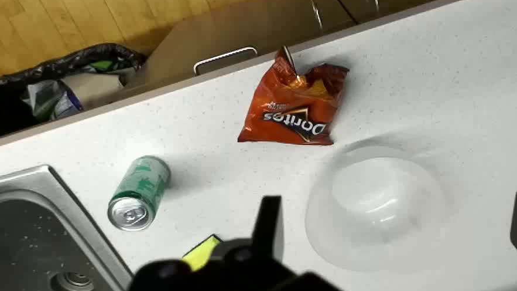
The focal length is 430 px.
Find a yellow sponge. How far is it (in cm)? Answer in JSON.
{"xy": [198, 252], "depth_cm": 69.9}
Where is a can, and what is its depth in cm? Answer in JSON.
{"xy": [138, 195], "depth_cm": 52.4}
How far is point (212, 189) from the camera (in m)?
0.653
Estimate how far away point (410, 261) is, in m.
0.741
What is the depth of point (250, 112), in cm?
54.8
